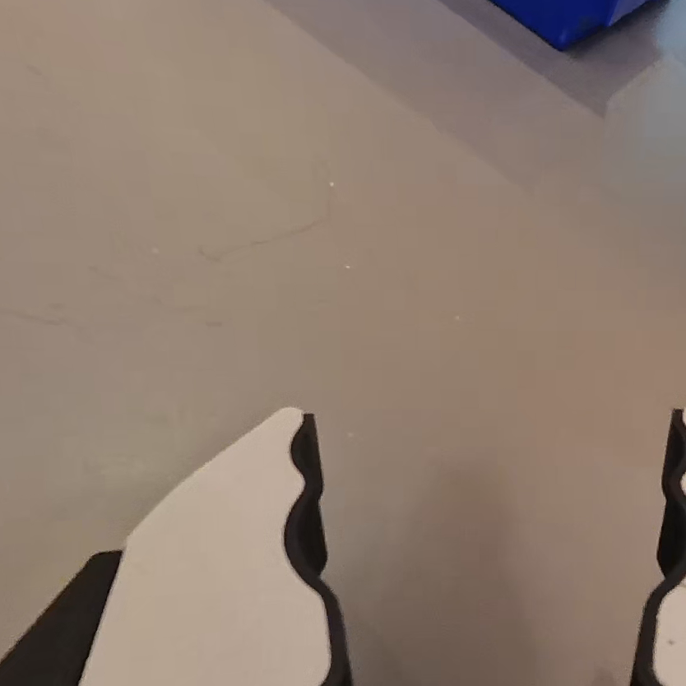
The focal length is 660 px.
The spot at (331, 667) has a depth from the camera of 70 millimetres.
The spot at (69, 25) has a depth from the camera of 304 millimetres.
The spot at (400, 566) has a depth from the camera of 183 millimetres.
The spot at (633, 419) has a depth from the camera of 227 millimetres.
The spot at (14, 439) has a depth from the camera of 195 millimetres.
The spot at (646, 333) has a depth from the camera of 255 millimetres.
